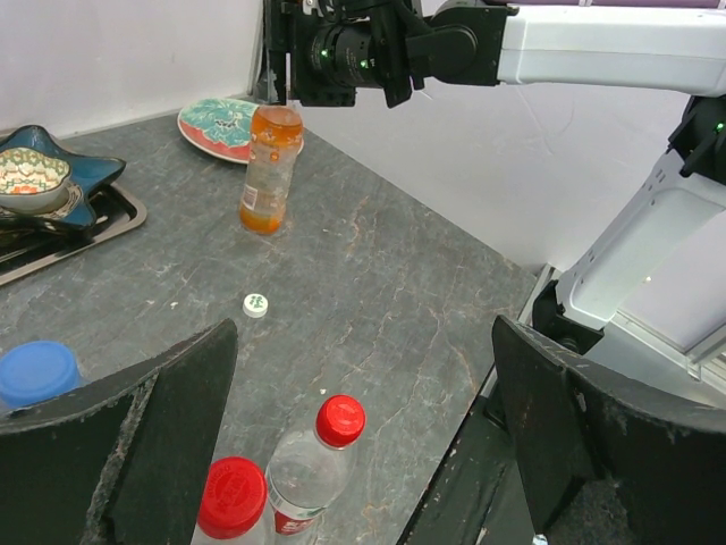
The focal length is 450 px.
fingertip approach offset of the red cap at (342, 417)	0.033 m
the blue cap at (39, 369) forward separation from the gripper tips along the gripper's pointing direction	0.018 m
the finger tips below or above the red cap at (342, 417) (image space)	above
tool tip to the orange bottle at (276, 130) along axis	0.397 m
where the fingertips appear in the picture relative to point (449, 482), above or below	above
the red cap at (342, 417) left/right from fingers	left 0.017 m
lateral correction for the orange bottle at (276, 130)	left
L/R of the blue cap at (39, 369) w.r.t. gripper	left
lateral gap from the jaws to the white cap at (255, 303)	left 0.139 m
